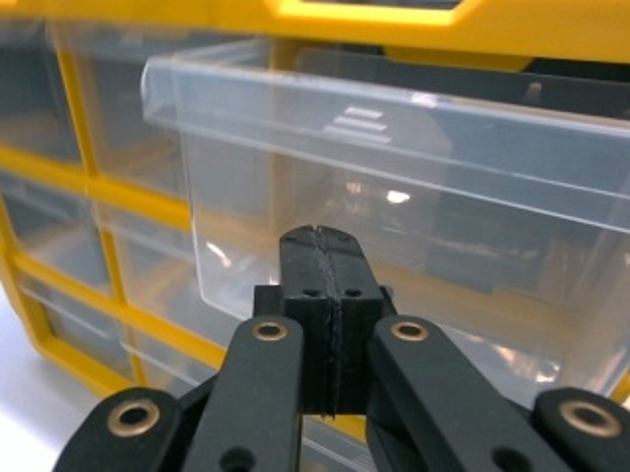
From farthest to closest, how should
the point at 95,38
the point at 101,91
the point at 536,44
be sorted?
the point at 101,91 > the point at 95,38 > the point at 536,44

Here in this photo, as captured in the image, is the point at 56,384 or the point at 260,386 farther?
the point at 56,384

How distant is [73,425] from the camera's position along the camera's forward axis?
32.9 cm

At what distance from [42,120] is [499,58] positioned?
239 mm

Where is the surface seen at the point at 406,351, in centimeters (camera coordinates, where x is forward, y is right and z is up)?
(7.1, 1.5, -1.9)

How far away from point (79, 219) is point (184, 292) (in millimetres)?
76

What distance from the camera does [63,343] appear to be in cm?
37.0

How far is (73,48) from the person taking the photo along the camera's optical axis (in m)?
0.18

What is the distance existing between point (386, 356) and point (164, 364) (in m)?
0.24

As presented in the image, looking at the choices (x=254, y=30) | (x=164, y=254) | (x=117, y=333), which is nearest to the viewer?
(x=254, y=30)

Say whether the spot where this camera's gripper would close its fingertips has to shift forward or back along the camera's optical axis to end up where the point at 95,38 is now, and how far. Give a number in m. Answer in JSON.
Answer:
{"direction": "forward", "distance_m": 0.062}

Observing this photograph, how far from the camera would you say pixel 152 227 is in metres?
0.22

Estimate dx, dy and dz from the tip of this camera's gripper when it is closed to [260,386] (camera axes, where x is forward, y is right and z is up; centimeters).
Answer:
(-5.2, -0.7, -1.5)

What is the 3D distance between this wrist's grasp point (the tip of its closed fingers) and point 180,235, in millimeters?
121

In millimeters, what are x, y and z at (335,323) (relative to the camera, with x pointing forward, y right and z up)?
(86, 4, -18)

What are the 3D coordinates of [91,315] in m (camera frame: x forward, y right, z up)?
(0.296, -0.162, -0.058)

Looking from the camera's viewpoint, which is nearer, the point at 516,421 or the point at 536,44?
the point at 516,421

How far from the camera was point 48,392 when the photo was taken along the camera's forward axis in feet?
1.16

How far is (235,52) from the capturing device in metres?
0.15

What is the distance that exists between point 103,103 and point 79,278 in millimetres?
145

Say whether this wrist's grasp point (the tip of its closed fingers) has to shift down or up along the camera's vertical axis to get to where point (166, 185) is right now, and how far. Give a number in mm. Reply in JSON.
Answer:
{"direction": "up", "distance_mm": 32}

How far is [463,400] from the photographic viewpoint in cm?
6.0

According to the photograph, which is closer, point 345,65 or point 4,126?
point 345,65

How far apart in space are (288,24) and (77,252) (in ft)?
0.73

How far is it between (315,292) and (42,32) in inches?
7.57

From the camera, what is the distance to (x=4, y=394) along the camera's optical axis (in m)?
0.35

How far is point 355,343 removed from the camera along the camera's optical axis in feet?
0.28
